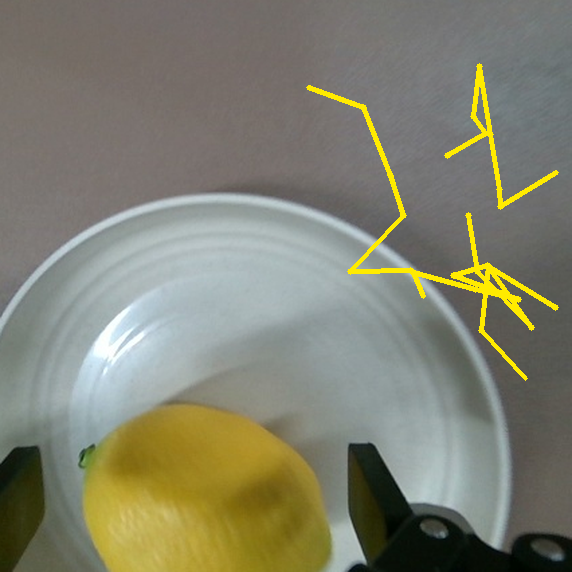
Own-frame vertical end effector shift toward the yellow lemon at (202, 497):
down
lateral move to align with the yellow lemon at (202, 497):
2 mm right
